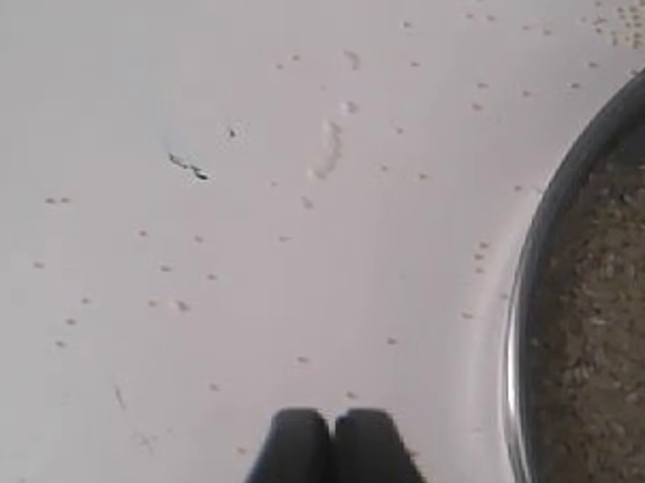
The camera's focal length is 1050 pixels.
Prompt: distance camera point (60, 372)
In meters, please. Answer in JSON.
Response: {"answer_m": 0.303}

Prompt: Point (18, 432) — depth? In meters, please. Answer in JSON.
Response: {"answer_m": 0.299}

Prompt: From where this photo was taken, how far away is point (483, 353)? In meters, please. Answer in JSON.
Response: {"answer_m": 0.301}

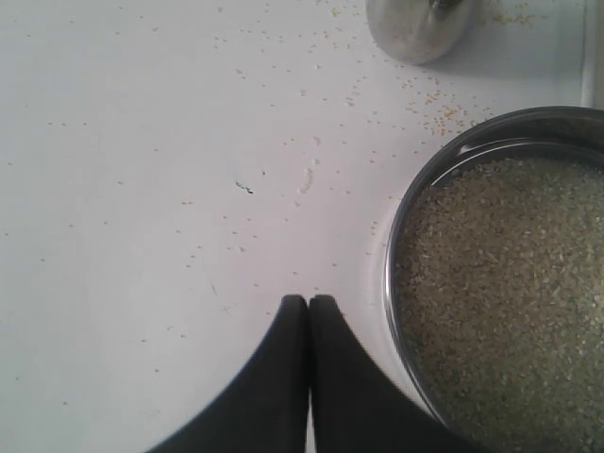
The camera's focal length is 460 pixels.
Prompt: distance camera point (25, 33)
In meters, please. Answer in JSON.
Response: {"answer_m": 0.364}

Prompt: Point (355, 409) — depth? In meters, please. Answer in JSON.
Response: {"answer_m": 0.069}

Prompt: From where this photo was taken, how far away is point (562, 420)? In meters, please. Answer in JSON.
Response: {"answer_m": 0.264}

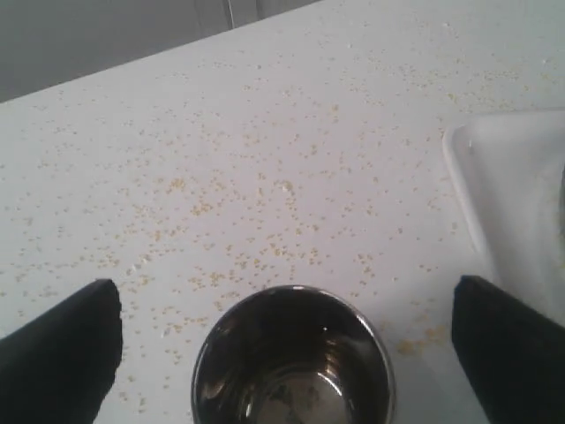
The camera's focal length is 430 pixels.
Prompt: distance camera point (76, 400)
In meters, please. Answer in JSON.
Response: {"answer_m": 0.096}

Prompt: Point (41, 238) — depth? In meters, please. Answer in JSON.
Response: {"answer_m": 0.290}

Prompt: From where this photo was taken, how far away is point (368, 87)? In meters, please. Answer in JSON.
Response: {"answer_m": 0.346}

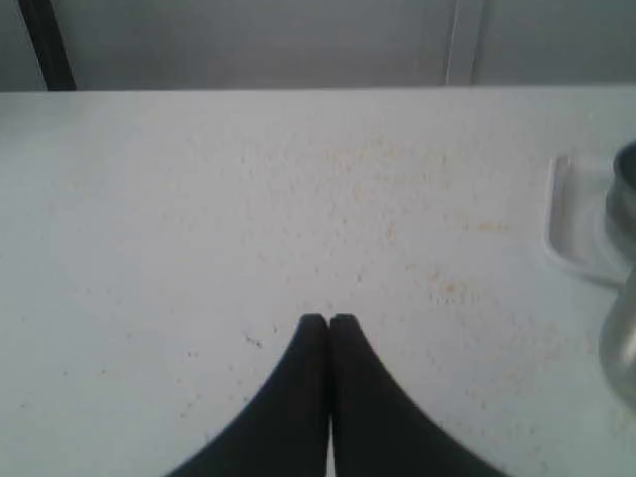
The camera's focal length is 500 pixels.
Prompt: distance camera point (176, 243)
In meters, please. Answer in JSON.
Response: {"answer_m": 0.431}

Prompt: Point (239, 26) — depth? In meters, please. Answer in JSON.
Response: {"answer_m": 1.017}

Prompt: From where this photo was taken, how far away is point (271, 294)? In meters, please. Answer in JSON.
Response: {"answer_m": 0.380}

